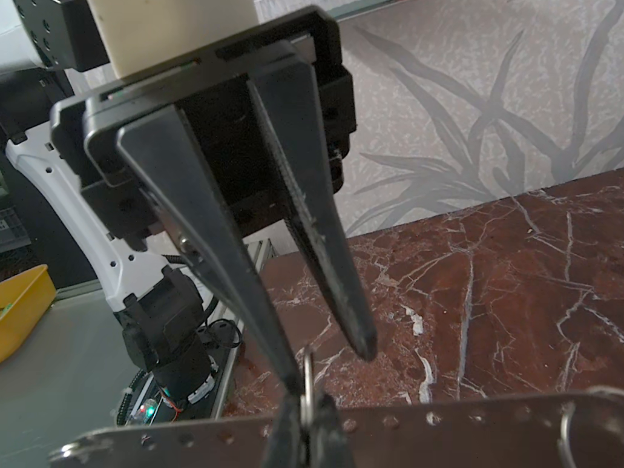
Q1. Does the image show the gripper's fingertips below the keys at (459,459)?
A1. No.

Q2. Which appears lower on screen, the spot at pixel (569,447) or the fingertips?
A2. The spot at pixel (569,447) is lower in the 2D image.

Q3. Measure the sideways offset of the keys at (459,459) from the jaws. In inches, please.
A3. Compared with the fingertips, the keys at (459,459) sits off to the side by 1.6 inches right.

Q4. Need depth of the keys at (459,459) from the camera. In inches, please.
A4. The distance from the camera to the keys at (459,459) is 3.9 inches.

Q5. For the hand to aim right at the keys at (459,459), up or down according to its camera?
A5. For the fingers to point right at the keys at (459,459), the wrist-cam view says move down.

